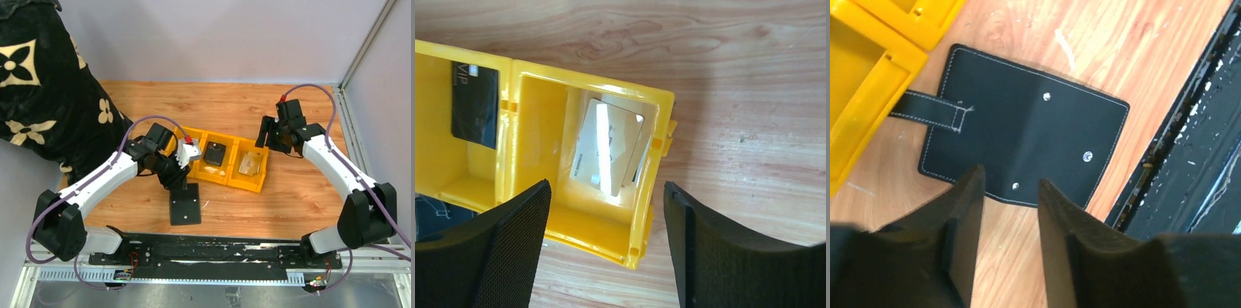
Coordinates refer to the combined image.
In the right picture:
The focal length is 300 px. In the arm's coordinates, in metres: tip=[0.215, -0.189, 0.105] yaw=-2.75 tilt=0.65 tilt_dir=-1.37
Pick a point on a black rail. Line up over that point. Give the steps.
Black rail: pixel (1222, 115)
Spot straight below the gripper: (994, 142)
Gap right in the picture ≈ 0.211 m
Gap up in the picture ≈ 0.020 m
Picture right, in the arm's axes = (cos(yaw), sin(yaw)) = (cos(-2.75), sin(-2.75)) = (-0.924, -0.382)
Picture up, in the arm's axes = (-sin(yaw), cos(yaw)) = (0.382, -0.924)
Move = gap right * picture right + gap up * picture up = 0.211 * (-0.924, -0.382) + 0.020 * (0.382, -0.924) = (-0.187, -0.099) m
New position = tip + move = (0.215, -0.189) + (-0.187, -0.099) = (0.028, -0.288) m
Distance to move = sqrt((-0.187)^2 + (-0.099)^2) = 0.212 m
Already lined up (within 0.02 m)? 0.212 >= 0.02, so no
